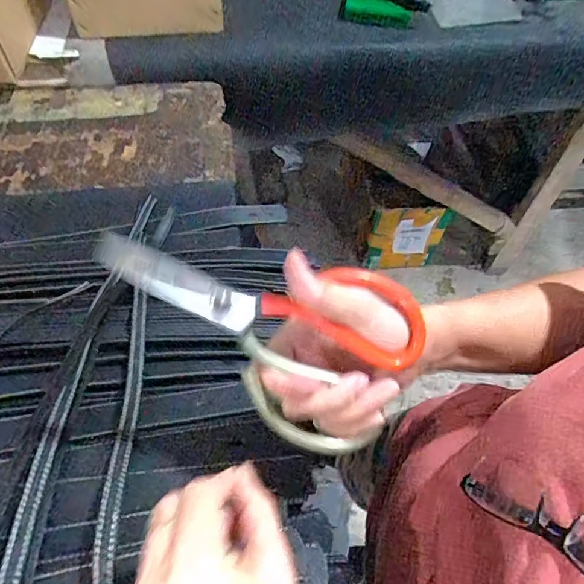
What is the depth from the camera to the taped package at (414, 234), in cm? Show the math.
Opposite edges: (364, 265), (453, 213)
True span across the view ~ 30.6 cm
Span in the image = sqrt((453 - 364)**2 + (265 - 213)**2) = 103 px
Focal length ~ 460 px
Distance = focal length * true span / span in the image = 460 * 30.6 / 103 = 136.7 cm
